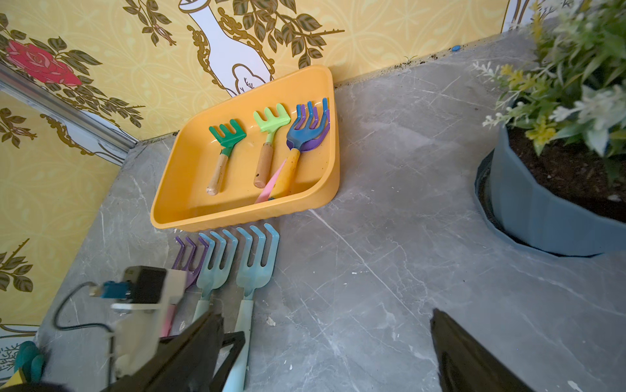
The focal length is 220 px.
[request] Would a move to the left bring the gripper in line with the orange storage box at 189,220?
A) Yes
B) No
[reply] A) Yes
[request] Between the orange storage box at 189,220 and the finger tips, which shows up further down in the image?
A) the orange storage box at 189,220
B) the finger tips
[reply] B) the finger tips
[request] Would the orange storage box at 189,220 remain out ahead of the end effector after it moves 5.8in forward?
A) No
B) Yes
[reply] B) Yes
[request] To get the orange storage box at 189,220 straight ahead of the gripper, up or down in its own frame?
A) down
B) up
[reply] A) down
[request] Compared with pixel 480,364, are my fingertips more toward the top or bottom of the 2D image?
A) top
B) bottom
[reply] A) top
